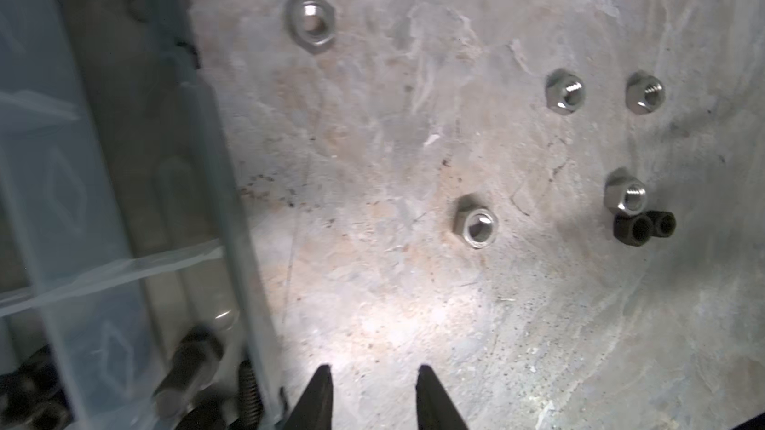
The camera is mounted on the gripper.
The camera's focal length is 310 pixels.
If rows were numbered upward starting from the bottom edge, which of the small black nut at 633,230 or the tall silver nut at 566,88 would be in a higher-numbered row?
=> The tall silver nut
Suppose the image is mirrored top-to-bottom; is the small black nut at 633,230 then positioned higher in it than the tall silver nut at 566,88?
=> Yes
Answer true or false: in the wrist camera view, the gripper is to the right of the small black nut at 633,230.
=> False
